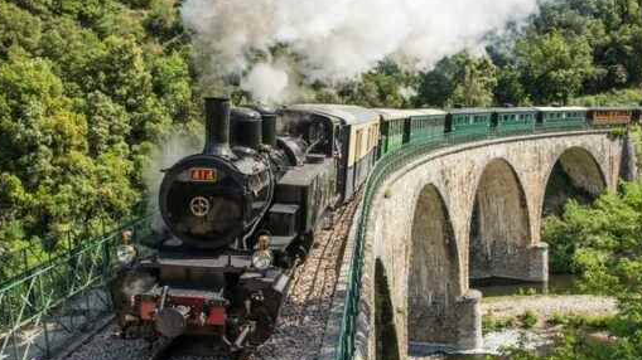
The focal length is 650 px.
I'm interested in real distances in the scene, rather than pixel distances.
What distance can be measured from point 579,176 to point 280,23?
26.5 meters

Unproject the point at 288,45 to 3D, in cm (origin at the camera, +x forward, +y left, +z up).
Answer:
(2708, 134, 554)

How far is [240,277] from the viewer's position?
7.24 m

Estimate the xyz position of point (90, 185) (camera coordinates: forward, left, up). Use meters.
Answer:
(28.45, 9.97, -0.26)

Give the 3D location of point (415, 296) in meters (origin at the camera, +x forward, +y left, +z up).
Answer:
(23.06, -3.40, -4.19)

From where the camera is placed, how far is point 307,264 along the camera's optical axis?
10.3m

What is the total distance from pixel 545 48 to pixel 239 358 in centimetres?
5463

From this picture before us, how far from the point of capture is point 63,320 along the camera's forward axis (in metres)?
8.67

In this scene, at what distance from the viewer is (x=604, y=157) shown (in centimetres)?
3861

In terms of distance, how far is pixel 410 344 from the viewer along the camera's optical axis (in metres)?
23.2

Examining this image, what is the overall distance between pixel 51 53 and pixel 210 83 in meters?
10.3

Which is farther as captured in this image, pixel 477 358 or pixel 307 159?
pixel 477 358

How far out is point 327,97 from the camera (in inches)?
1534

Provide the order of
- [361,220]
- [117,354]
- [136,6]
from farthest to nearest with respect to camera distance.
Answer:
[136,6] → [361,220] → [117,354]

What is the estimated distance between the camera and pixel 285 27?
22.5 metres

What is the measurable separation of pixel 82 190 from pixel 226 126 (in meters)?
21.9

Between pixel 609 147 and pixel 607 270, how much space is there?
27.6 meters

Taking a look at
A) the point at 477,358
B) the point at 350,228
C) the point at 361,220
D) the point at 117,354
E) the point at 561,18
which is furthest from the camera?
the point at 561,18

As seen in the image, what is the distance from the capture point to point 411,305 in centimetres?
2339

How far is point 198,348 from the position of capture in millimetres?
7595

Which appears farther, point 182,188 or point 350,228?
point 350,228

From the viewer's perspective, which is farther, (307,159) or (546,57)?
(546,57)

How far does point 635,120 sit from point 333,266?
37.1 metres
